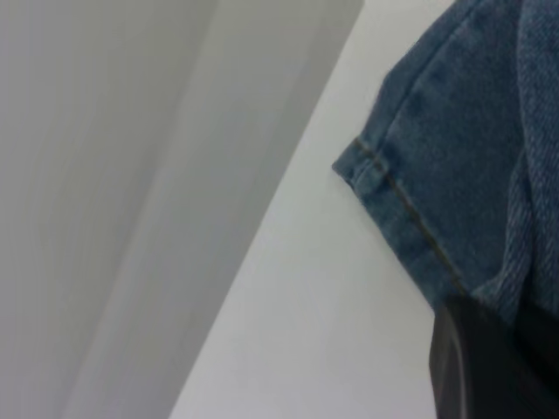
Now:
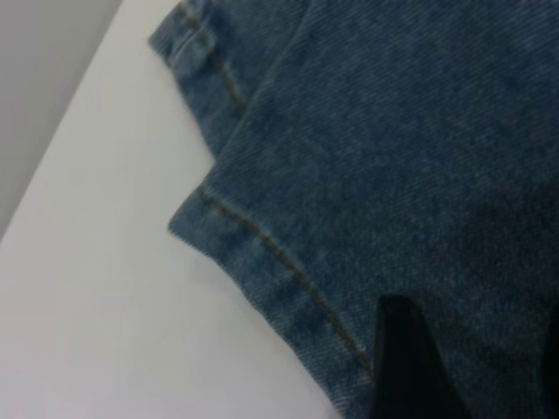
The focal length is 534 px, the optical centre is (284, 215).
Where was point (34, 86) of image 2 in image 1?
[263, 202]
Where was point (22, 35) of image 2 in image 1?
[250, 164]
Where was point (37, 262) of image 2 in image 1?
[276, 338]
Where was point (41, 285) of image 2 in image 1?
[280, 357]
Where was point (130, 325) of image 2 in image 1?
[360, 390]
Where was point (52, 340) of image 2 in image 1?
[293, 402]
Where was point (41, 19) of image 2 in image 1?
[265, 152]
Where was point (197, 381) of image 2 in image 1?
out of view
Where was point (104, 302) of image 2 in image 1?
[335, 371]
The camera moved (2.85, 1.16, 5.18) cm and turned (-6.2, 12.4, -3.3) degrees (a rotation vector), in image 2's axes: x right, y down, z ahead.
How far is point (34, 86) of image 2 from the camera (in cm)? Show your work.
Match in image 1: (263, 202)
Lens distortion: small
With the camera's turn undone = (263, 202) rotated by (6.2, -12.4, 3.3) degrees = (146, 138)
Parallax in x = 146 - 34 = 112 px
Pixels from centre = 146 - 284 = -138 px
Depth = (focal length × move right - pixels from centre × move ahead) / parallax = (534 × 2.85 - (-138) × 5.18) / 112 = (1521.9 - (-714.84)) / 112 = 2236.74 / 112 = 20.0 cm
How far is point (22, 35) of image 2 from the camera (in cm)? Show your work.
Match in image 1: (250, 164)
Lens distortion: small
With the camera's turn undone = (250, 164) rotated by (6.2, -12.4, 3.3) degrees = (134, 96)
Parallax in x = 134 - 22 = 112 px
Pixels from centre = 134 - 284 = -150 px
Depth = (focal length × move right - pixels from centre × move ahead) / parallax = (534 × 2.85 - (-150) × 5.18) / 112 = (1521.9 - (-777)) / 112 = 2298.9 / 112 = 20.5 cm
